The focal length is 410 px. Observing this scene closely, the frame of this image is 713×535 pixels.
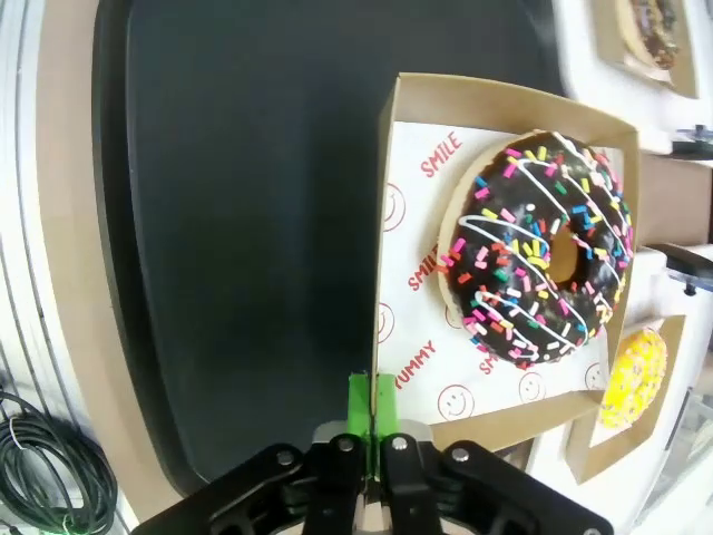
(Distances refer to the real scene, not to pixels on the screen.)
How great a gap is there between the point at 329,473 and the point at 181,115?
0.148 meters

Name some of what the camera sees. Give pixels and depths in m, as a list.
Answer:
- brown cardboard holder [490, 106]: 0.127 m

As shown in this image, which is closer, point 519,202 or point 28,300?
point 519,202

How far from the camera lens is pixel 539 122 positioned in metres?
0.136

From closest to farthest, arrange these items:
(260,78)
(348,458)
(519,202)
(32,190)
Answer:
(348,458)
(519,202)
(260,78)
(32,190)

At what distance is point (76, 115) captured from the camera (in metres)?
0.145

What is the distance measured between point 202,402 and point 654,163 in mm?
293

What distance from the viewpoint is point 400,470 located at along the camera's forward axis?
0.087 metres

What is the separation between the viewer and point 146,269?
0.164 metres

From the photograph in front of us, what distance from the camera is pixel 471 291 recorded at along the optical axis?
13.0 centimetres

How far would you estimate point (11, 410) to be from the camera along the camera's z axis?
0.269 meters

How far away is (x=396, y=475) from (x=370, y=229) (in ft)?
0.373

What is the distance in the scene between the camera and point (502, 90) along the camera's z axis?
118 mm

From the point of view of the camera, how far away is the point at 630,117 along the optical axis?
0.187 metres

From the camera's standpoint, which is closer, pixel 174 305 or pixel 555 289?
pixel 555 289

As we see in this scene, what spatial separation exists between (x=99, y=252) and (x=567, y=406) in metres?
0.231

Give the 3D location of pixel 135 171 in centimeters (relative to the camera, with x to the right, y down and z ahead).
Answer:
(-9.2, -4.7, 15.4)

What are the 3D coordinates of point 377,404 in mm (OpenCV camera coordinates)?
(8, 37, 118)
